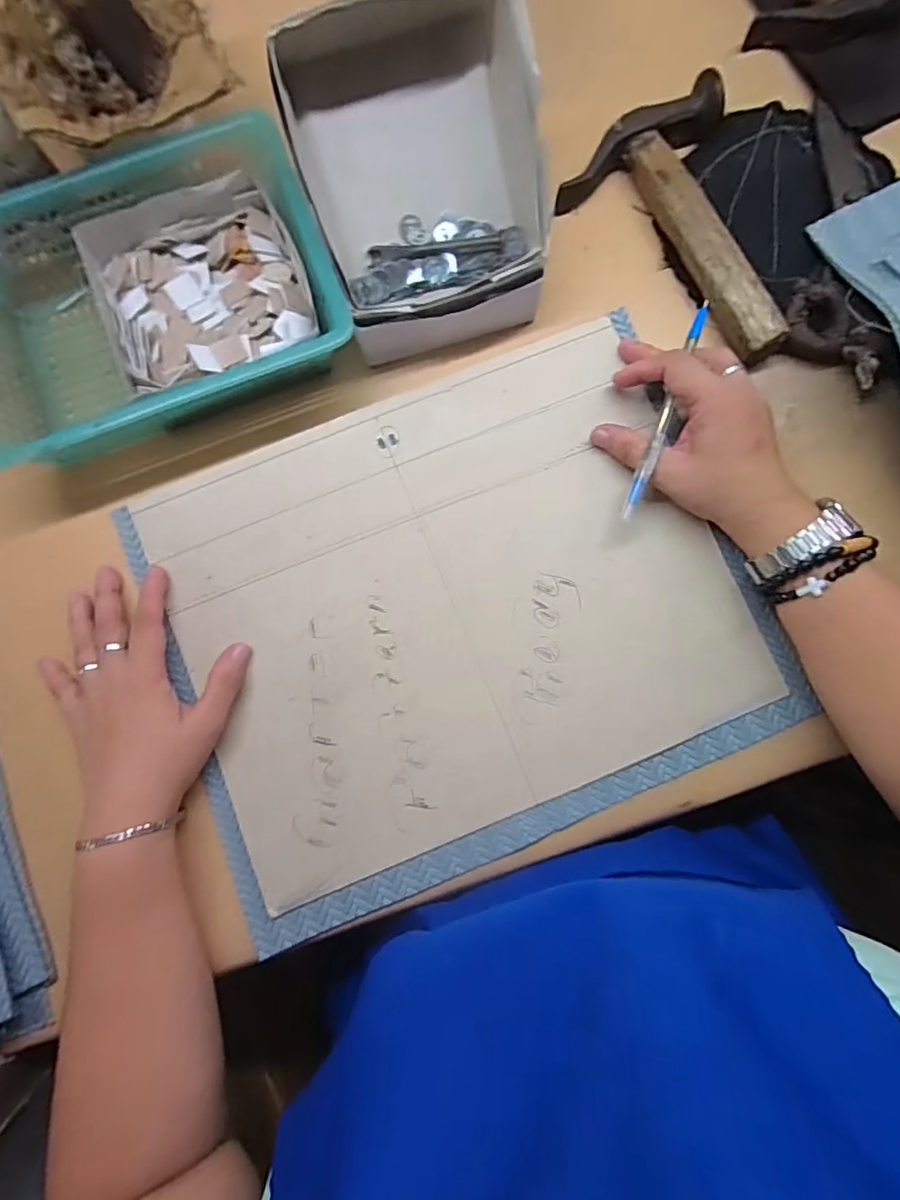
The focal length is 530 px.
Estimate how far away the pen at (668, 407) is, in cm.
34.6
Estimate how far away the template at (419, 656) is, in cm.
36.2
